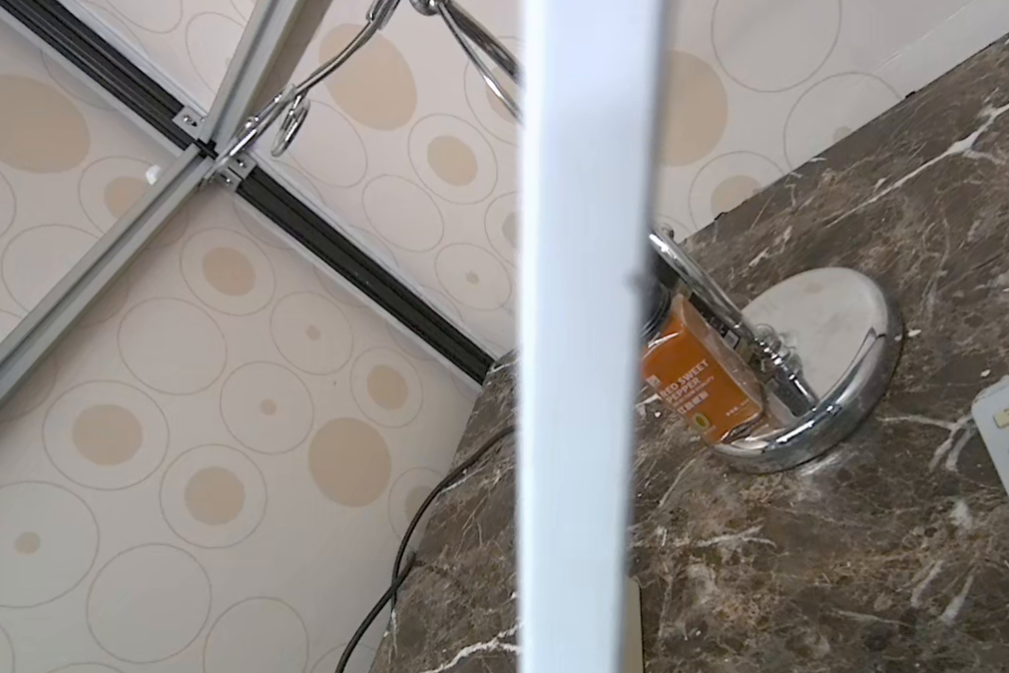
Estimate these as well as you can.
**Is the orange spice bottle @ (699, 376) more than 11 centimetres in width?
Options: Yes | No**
No

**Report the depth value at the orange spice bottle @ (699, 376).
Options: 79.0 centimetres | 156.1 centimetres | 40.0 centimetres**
40.0 centimetres

